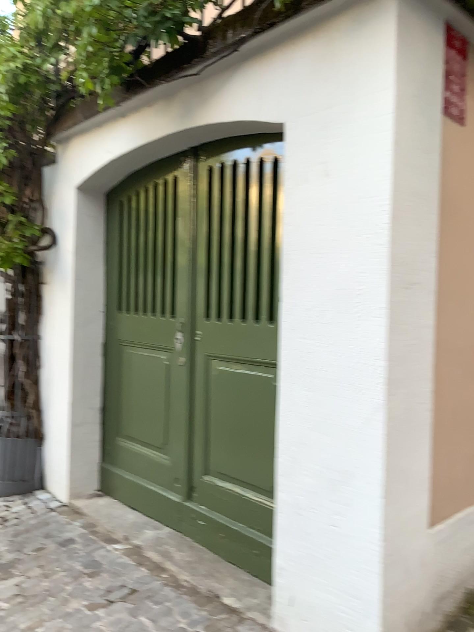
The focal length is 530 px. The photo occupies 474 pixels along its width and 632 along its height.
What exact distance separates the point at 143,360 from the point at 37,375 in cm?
90

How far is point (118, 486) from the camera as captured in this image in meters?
3.11

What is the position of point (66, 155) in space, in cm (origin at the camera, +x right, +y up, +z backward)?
(-105, 95, -327)

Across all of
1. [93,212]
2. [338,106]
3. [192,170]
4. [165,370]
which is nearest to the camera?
[338,106]

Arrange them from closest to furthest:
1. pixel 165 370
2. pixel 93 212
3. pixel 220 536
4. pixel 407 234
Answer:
pixel 407 234, pixel 220 536, pixel 165 370, pixel 93 212

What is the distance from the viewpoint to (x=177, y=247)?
272 centimetres

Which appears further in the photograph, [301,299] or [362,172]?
[301,299]

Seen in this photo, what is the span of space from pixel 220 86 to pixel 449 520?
73.0 inches

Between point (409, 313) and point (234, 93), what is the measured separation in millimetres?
1159

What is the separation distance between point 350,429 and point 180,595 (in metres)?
1.07

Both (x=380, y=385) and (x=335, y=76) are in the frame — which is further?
(x=335, y=76)

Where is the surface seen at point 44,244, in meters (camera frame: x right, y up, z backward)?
(-1.23, 0.42, -3.40)

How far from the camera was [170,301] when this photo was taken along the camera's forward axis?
109 inches

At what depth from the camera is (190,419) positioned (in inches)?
104

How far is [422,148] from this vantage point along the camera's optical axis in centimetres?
159

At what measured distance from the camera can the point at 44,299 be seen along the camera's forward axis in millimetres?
3422

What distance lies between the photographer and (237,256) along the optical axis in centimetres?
239

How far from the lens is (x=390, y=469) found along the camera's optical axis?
1552mm

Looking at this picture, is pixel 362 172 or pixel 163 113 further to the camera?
pixel 163 113

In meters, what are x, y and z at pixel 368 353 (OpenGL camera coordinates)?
(0.40, -0.13, -1.61)

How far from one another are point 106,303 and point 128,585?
1.61 m

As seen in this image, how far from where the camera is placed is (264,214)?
2.26m

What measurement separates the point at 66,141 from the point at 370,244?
7.67 feet
